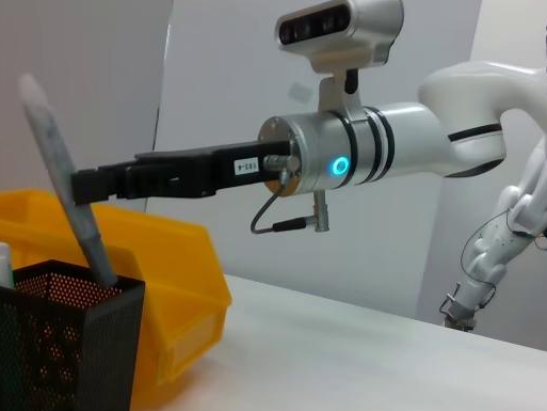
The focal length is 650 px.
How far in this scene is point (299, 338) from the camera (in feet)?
2.224

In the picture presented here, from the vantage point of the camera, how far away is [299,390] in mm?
549

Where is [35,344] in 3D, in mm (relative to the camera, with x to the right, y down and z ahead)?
(-130, 76, 351)

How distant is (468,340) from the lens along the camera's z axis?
769 millimetres

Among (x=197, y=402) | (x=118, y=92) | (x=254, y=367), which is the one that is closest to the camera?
(x=197, y=402)

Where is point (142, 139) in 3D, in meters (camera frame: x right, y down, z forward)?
(-0.179, -0.091, 0.886)

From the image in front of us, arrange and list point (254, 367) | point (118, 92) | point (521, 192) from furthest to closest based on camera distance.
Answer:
1. point (521, 192)
2. point (118, 92)
3. point (254, 367)

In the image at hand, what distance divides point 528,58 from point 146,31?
1.906 metres

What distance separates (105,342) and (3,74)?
1.101 feet

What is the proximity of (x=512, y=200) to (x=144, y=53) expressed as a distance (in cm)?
163.4

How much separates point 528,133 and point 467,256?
0.563m

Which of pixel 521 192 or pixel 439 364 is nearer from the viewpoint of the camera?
pixel 439 364

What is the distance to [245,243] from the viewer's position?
2.975ft

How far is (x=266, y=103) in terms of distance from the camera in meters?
0.880

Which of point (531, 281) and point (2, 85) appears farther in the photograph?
point (531, 281)

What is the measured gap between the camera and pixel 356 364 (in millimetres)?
631

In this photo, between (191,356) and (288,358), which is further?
(288,358)

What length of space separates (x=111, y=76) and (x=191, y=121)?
0.503 ft

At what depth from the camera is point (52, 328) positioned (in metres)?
0.347

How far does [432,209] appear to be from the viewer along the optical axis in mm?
860

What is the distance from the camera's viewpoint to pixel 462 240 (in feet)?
8.270

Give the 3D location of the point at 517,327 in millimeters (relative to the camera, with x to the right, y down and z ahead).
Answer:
(912, 457, 2485)

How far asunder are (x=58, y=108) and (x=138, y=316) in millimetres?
359
